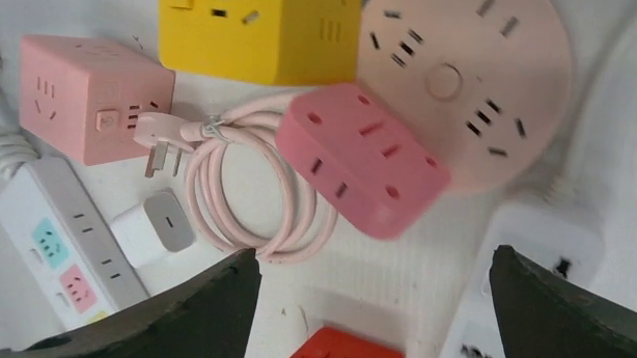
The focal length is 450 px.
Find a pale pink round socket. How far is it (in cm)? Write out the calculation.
Pixel: (467, 59)
Edge pixels: (402, 120), (547, 0)
Size in pixels = sqrt((547 - 402)^2 + (120 - 0)^2) = 188 px
Real size: about 7.2 cm
Distance from the camera = focal length * real size / size in pixels = 450 * 7.2 / 188 = 17.2 cm
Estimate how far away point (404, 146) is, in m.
0.18
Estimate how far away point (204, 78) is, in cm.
27.9
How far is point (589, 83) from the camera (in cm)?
19.3
